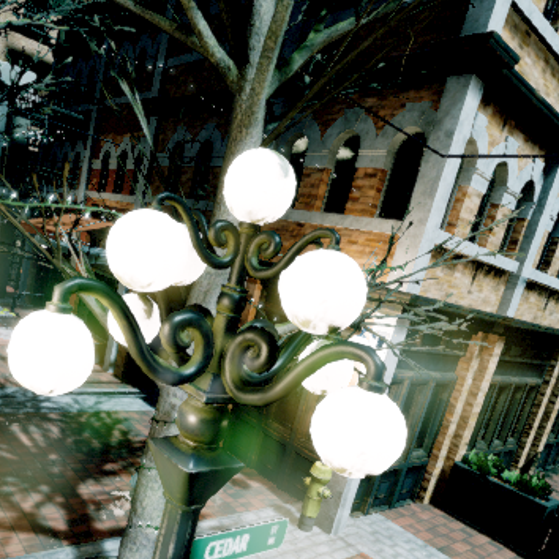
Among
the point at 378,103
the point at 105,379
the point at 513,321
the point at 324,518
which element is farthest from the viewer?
the point at 105,379

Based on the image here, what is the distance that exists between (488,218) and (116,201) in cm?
929

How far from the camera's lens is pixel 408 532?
24.3 feet

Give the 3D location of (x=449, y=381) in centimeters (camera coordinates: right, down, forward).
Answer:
(269, 172, 859)

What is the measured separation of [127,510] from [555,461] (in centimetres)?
1220

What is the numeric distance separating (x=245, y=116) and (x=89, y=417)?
6.64 metres

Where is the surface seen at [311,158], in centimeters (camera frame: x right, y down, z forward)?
(41, -175, 819)

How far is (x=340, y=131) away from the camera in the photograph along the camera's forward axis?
7.90m

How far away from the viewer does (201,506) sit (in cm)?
178

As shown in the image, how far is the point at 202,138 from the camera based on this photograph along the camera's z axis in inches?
409

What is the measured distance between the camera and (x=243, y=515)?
6488mm

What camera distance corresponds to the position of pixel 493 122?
7401 millimetres

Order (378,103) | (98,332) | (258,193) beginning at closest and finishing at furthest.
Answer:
(258,193) → (378,103) → (98,332)

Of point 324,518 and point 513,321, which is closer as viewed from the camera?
point 324,518

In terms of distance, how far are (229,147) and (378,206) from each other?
3.87m

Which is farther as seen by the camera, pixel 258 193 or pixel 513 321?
pixel 513 321

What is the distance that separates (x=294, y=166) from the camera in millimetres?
8680

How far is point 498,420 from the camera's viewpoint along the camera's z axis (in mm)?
10495

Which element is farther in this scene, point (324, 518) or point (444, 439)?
point (444, 439)

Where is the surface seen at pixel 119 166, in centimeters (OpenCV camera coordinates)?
(-442, -299, 1382)

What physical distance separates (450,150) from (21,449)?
22.4 ft

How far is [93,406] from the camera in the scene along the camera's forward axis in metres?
9.01

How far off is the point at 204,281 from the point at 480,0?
16.2ft
